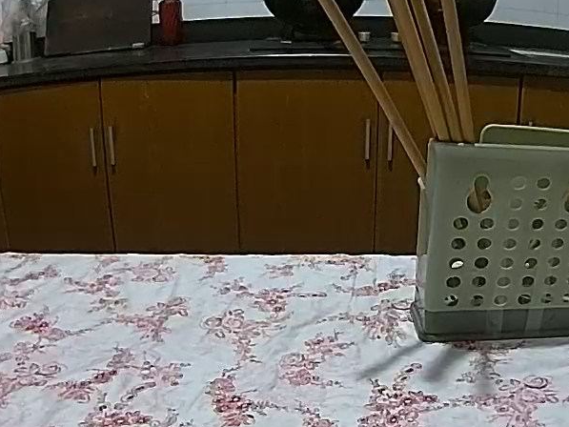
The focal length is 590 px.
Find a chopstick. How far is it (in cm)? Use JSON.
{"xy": [459, 73], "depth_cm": 32.1}
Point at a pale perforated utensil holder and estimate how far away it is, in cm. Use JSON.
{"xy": [513, 207], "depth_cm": 38.0}
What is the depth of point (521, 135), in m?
0.413
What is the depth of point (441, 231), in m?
0.385
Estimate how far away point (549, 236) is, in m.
0.392
